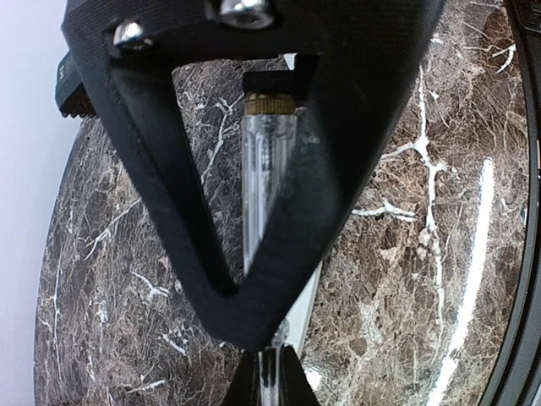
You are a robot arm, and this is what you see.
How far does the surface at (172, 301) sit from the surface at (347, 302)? around 193 mm
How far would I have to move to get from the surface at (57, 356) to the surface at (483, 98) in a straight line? around 734 mm
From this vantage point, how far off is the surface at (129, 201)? around 373 mm
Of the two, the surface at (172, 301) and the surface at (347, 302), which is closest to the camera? the surface at (347, 302)
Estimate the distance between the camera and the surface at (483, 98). around 216 mm
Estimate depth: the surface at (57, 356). around 392 mm
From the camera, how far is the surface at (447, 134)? around 227 mm
